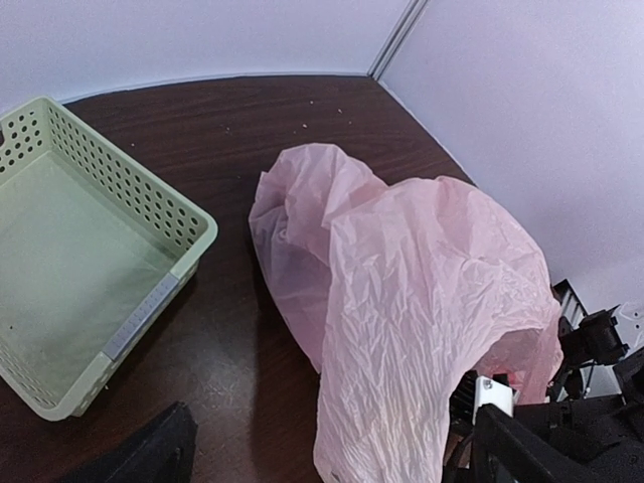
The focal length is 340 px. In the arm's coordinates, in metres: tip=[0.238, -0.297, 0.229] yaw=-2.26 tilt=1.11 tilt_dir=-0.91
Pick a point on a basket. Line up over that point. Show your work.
Basket: at (102, 244)
Where the gripper would land: (234, 448)
Error right in the picture: about -0.171 m
Error up in the picture: about 0.169 m
Picture right, in the arm's axes = (cos(yaw), sin(yaw)) = (cos(-2.26), sin(-2.26)) = (-0.636, -0.772)
Picture up, in the arm's axes = (-sin(yaw), cos(yaw)) = (0.772, -0.636)
Move = error right * picture right + error up * picture up = -0.171 * (-0.636, -0.772) + 0.169 * (0.772, -0.636) = (0.239, 0.025) m
Target = tip + move = (0.238, -0.297) + (0.239, 0.025) = (0.477, -0.272) m
Distance to move = sqrt(0.239^2 + 0.025^2) = 0.240 m
Already lined up (within 0.02 m)? 0.240 >= 0.02, so no
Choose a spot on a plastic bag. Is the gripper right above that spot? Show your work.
Plastic bag: at (406, 286)
Where the gripper would land: (234, 448)
Error right in the picture: about 0.064 m
Error up in the picture: about 0.086 m
Picture right, in the arm's axes = (cos(yaw), sin(yaw)) = (cos(-2.26), sin(-2.26)) = (-0.636, -0.772)
Picture up, in the arm's axes = (-sin(yaw), cos(yaw)) = (0.772, -0.636)
Move = error right * picture right + error up * picture up = 0.064 * (-0.636, -0.772) + 0.086 * (0.772, -0.636) = (0.026, -0.104) m
Target = tip + move = (0.238, -0.297) + (0.026, -0.104) = (0.264, -0.401) m
Distance to move = sqrt(0.026^2 + (-0.104)^2) = 0.107 m
Lined up (within 0.02 m)? 0.107 >= 0.02, so no
